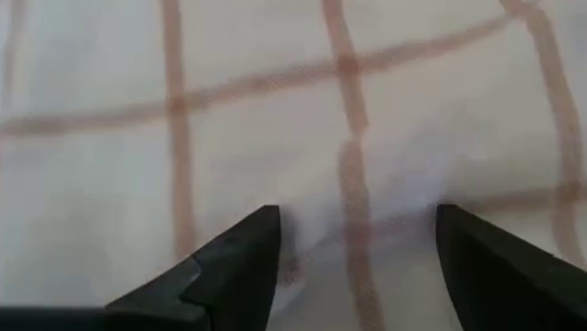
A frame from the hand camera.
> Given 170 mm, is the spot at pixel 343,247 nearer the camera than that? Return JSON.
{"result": true}
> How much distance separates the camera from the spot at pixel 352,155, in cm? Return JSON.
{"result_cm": 11.4}
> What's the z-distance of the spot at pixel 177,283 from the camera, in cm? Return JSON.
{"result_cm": 6.6}
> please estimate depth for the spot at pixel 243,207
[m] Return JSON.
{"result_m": 0.116}
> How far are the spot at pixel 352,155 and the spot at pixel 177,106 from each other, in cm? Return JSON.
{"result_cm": 5.5}
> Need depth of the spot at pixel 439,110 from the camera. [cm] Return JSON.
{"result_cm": 11.4}
